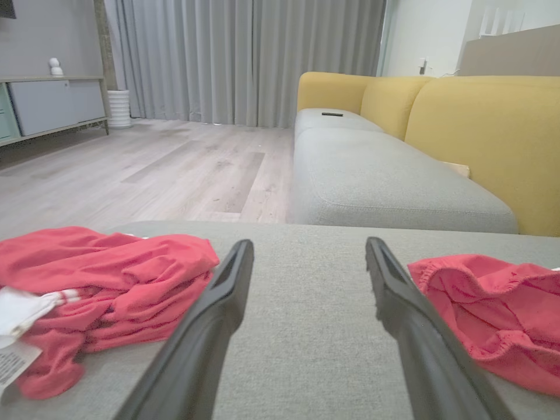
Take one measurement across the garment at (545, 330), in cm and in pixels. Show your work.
True size ~ 10.7 cm
Edge pixels: (533, 390), (559, 269)
Apparent size = sqrt((559 - 533)**2 + (390 - 269)**2) = 124 px
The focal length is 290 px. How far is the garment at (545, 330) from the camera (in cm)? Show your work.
Depth = focal length * true size / apparent size = 290 * 10.7 / 124 = 25.0 cm
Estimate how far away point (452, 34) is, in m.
1.775
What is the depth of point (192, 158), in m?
2.126
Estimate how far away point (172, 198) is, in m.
1.453
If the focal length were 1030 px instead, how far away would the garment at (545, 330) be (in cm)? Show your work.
Depth = focal length * true size / apparent size = 1030 * 10.7 / 124 = 88.9 cm
